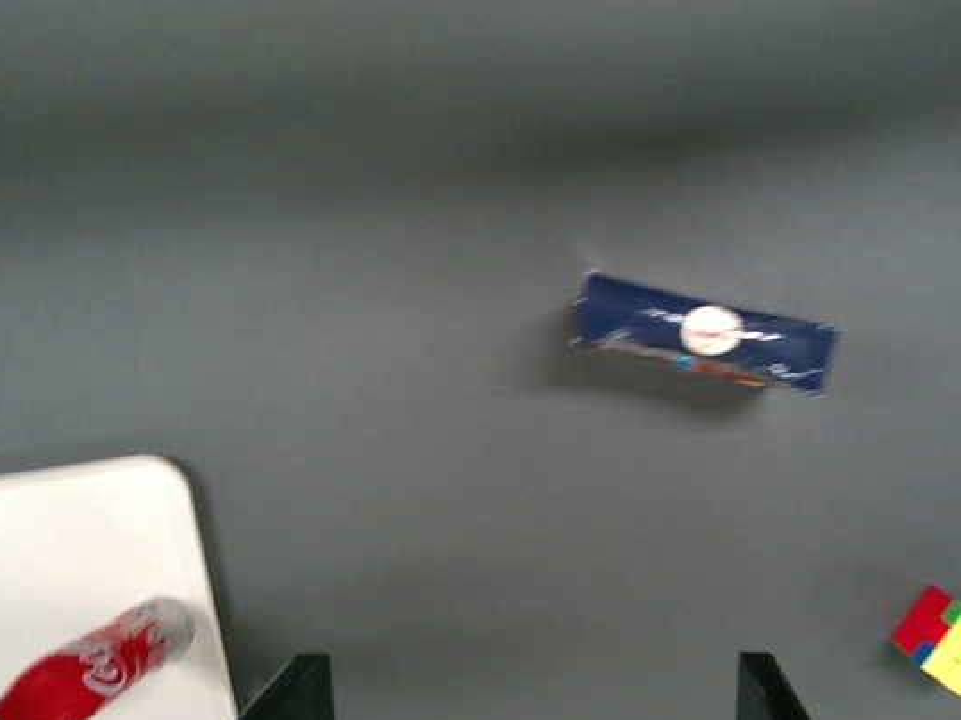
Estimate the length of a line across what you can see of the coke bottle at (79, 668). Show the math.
Physical size ≈ 4.7 cm
Opposite edges: (67, 646), (101, 707)
Apparent size = √((101 - 67)² + (707 - 646)²) = 70 px
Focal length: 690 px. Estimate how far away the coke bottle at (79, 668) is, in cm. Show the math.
Depth = focal length · physical size / apparent size = 690 · 4.7 / 70 = 46.3 cm
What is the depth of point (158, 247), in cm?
52.9
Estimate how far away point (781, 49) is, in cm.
51.2
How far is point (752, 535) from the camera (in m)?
0.546
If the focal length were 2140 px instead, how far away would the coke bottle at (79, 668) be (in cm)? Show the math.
Depth = focal length · physical size / apparent size = 2140 · 4.7 / 70 = 143.7 cm
